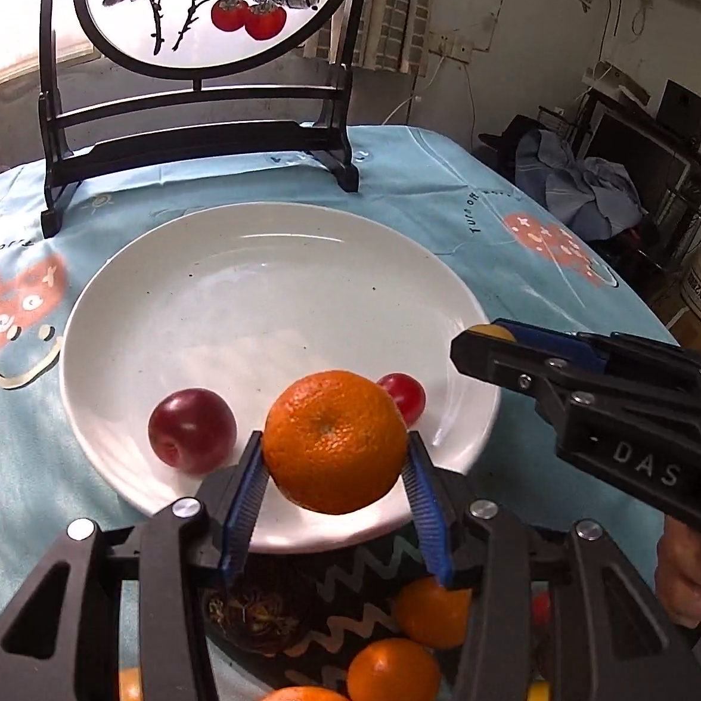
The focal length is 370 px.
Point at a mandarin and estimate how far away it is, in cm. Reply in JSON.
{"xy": [335, 443], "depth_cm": 9.8}
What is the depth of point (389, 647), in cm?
10.4
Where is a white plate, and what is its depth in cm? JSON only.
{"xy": [239, 301], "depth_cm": 24.3}
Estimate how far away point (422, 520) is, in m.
0.09
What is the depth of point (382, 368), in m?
0.22
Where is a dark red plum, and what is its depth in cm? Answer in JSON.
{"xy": [192, 430], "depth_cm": 14.0}
